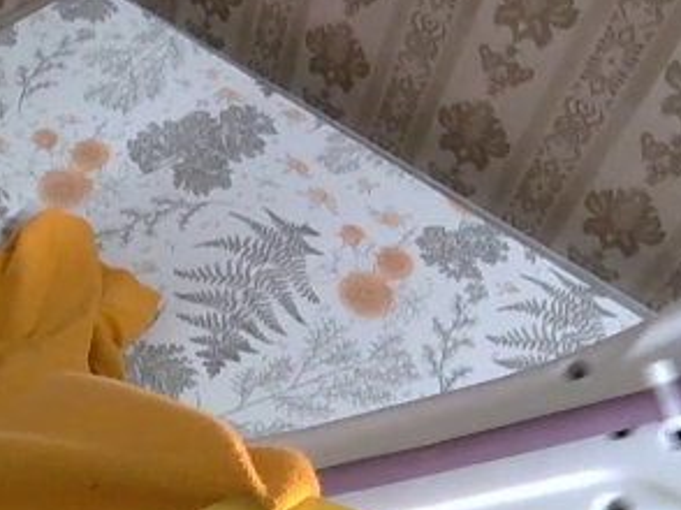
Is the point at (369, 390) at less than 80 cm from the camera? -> yes
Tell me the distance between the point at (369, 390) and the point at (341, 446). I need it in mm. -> Best guess: 389 mm.
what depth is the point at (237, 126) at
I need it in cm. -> Maybe 74.8 cm.
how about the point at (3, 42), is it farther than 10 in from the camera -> yes
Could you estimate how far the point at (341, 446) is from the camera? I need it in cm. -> Depth: 22.9 cm.
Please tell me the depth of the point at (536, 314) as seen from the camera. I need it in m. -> It's 0.695 m away.
